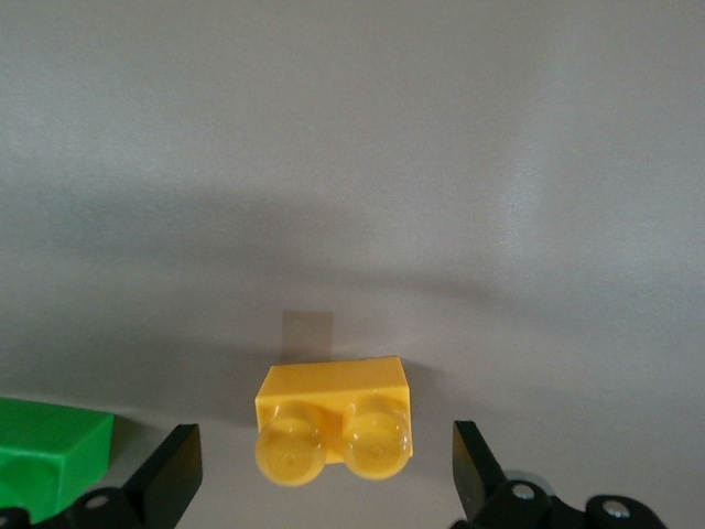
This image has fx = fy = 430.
Say the depth of pixel 271,74. No need to be exact. Tell me briefly. -> In camera coordinates, pixel 271,74 has a depth of 197 mm.
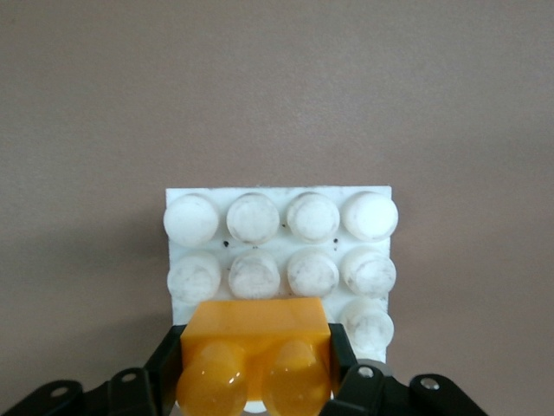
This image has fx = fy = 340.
Say the depth of pixel 408,356. No need to be exact. Tell me briefly. -> In camera coordinates, pixel 408,356 has a depth of 211 mm.
